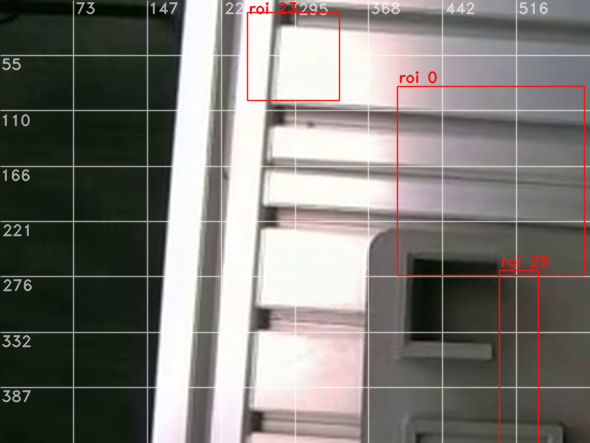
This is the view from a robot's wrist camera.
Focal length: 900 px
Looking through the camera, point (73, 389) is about 1.242 m away.
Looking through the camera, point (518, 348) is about 0.329 m away.
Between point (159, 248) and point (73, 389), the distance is 0.218 m.
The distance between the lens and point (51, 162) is 1.294 m.
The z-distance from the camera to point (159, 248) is 1.247 m.
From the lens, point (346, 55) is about 0.362 m away.
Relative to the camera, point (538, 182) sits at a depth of 0.343 m.
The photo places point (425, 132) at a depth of 0.354 m.
